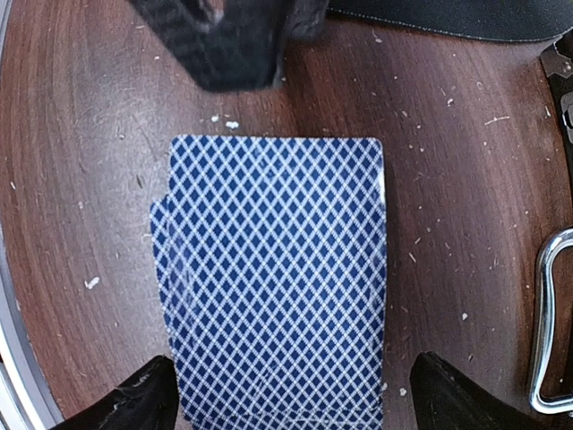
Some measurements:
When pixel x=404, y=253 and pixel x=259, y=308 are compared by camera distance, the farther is pixel x=404, y=253.
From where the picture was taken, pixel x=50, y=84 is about 0.103 m away.
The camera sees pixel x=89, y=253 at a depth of 0.103 m.
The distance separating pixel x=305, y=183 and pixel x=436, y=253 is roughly 0.065 m.
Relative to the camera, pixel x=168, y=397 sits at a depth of 0.088 m.
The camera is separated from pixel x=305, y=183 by 0.083 m.
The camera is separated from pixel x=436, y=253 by 0.111 m.
